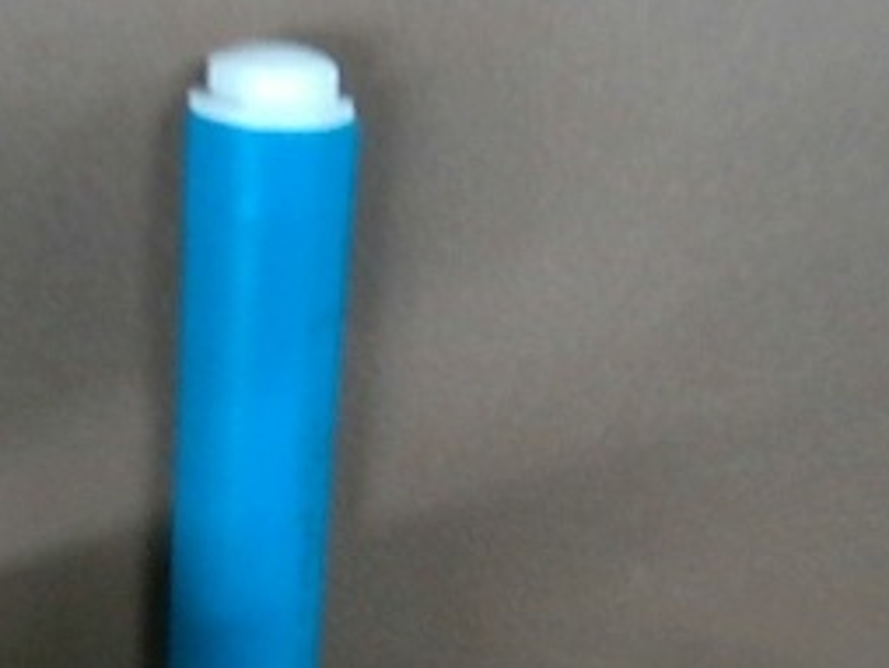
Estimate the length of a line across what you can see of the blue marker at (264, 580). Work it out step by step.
Physical span ~ 1.5 cm
Edge pixels: (174, 577), (321, 582)
Span in pixels = sqrt((321 - 174)**2 + (582 - 577)**2) = 147 px
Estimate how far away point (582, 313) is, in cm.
14.3
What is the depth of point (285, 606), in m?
0.135
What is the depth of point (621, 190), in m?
0.139
